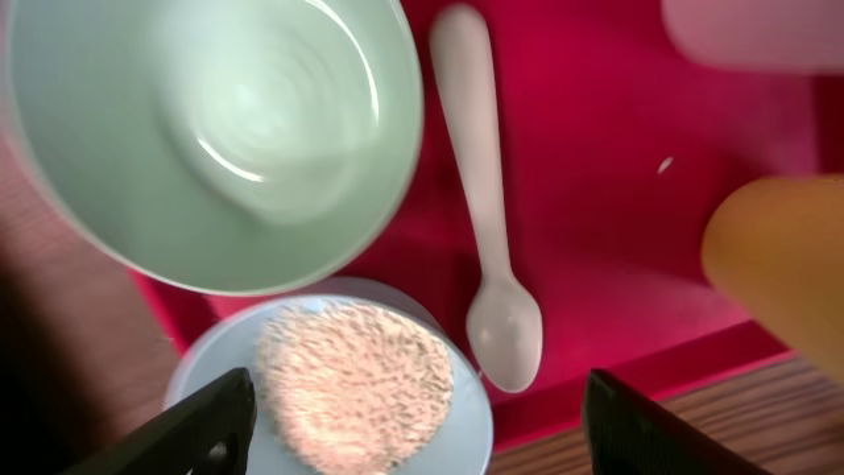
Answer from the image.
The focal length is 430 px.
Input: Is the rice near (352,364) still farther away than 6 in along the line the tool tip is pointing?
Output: No
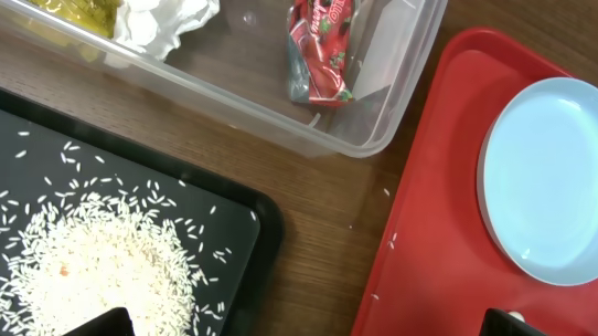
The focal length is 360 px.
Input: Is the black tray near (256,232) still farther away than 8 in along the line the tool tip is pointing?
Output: No
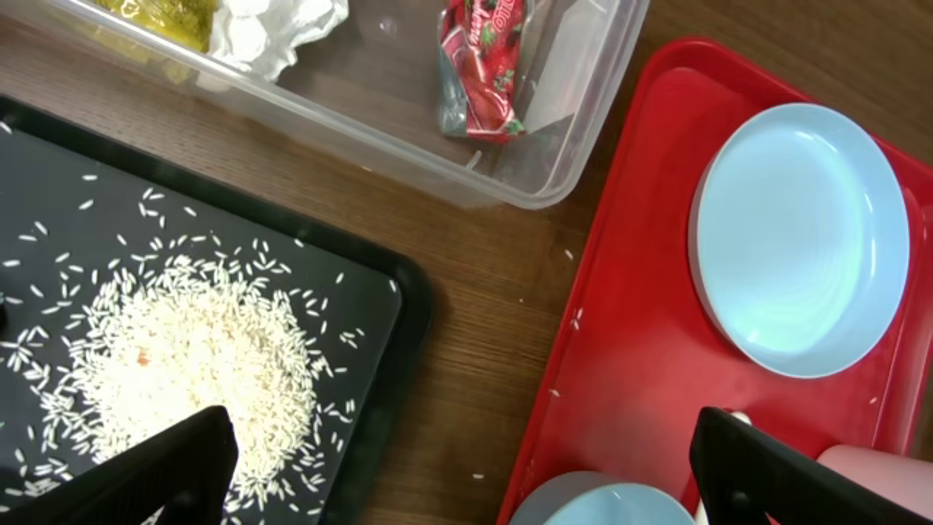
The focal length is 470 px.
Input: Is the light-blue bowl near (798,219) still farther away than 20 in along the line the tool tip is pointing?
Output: No
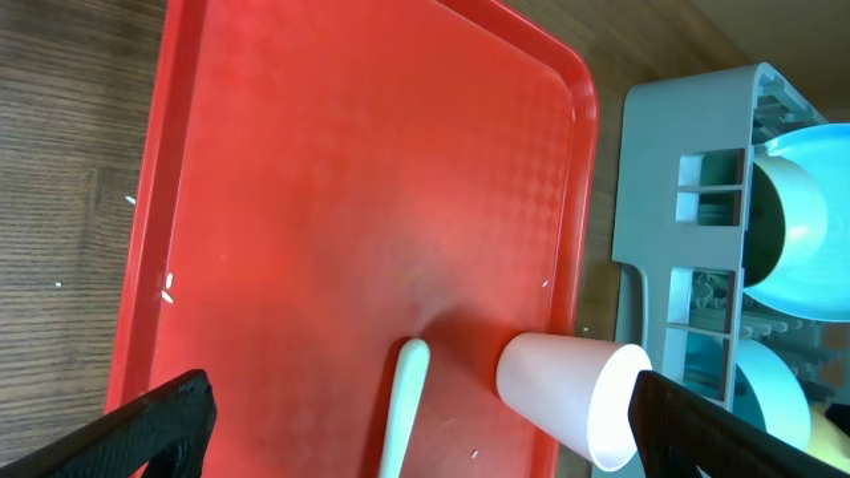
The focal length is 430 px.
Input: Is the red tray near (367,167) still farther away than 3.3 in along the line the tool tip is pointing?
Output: Yes
